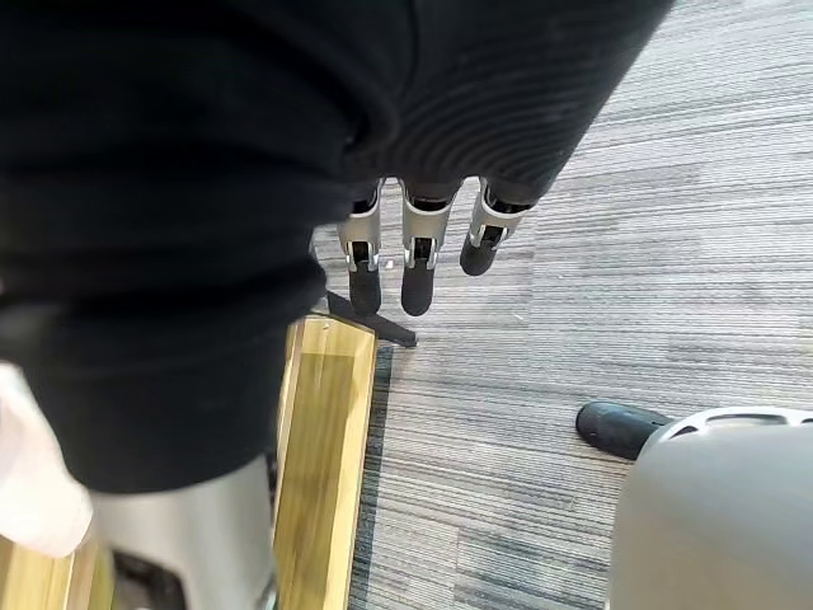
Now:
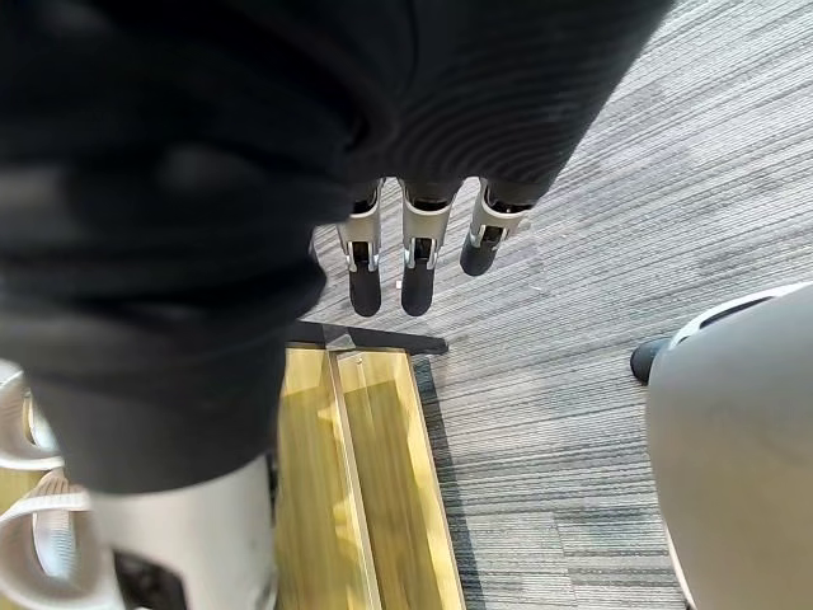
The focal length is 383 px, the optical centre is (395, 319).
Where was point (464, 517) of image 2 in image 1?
[375, 508]
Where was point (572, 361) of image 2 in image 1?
[525, 396]
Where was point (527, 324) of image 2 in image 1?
[497, 348]
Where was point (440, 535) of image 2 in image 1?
[347, 517]
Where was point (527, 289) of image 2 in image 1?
[509, 314]
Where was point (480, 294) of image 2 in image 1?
[464, 303]
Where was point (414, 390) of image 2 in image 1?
[370, 373]
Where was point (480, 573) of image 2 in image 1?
[372, 564]
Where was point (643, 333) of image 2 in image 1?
[597, 393]
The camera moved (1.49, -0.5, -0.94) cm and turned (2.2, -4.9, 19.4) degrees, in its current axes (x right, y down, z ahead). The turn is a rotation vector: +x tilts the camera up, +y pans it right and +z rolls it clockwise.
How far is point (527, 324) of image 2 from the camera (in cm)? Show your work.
Match in image 1: (497, 348)
Lens distortion: small
Without the rotation = (497, 348) rotated by (-2.2, 4.9, -19.4) degrees = (539, 321)
Disparity in x = 539 - 527 = 12 px
Pixels from centre = 539 - 395 = 144 px
Depth = (focal length * move right - pixels from centre * move ahead) / disparity = (383 * 1.49 - 144 * (-0.94)) / 12 = (570.67 - (-135.36)) / 12 = 706.03 / 12 = 58.8 cm
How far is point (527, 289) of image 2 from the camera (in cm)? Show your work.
Match in image 1: (509, 314)
Lens distortion: small
Without the rotation = (509, 314) rotated by (-2.2, 4.9, -19.4) degrees = (539, 284)
Disparity in x = 539 - 527 = 12 px
Pixels from centre = 539 - 395 = 144 px
Depth = (focal length * move right - pixels from centre * move ahead) / disparity = (383 * 1.49 - 144 * (-0.94)) / 12 = (570.67 - (-135.36)) / 12 = 706.03 / 12 = 58.8 cm
